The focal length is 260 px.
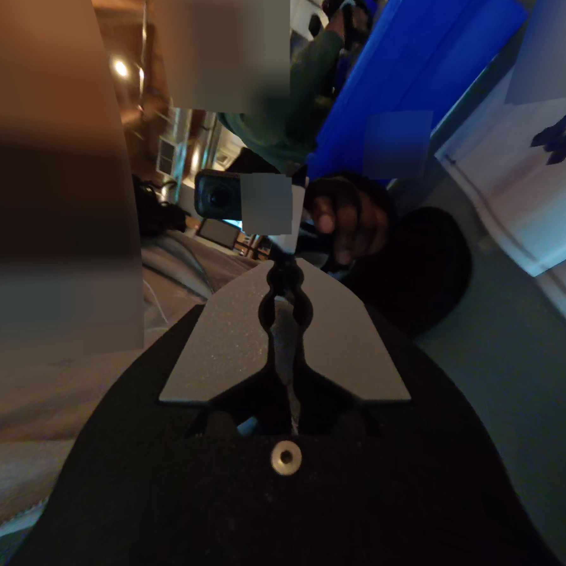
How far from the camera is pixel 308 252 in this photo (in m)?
0.198

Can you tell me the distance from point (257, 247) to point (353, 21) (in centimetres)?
203.1

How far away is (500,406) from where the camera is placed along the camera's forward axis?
128mm

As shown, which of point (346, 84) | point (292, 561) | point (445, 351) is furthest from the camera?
point (346, 84)

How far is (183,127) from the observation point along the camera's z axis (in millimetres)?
4642

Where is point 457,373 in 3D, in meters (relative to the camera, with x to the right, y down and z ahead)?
(0.108, 0.056, 0.155)

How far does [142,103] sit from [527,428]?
17.633ft

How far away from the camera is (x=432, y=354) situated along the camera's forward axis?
178 mm

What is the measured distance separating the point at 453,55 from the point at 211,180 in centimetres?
25.3

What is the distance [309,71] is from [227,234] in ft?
3.853

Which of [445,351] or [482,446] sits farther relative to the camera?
[445,351]

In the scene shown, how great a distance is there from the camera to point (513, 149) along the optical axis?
0.182 metres

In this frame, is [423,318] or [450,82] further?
[450,82]

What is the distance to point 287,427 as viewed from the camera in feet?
0.723

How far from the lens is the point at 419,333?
194 millimetres

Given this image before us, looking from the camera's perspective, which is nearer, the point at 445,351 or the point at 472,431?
the point at 472,431

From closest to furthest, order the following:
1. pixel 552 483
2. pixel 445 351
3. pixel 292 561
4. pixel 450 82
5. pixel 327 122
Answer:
pixel 292 561
pixel 552 483
pixel 445 351
pixel 450 82
pixel 327 122

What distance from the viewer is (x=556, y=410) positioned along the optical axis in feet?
0.355

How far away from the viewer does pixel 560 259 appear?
0.127 meters

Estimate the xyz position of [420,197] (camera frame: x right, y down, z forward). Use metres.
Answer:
(0.146, -0.090, 0.267)

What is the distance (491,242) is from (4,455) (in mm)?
334

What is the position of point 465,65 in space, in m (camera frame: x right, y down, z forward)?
(0.173, -0.207, 0.238)

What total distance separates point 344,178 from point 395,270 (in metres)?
0.095
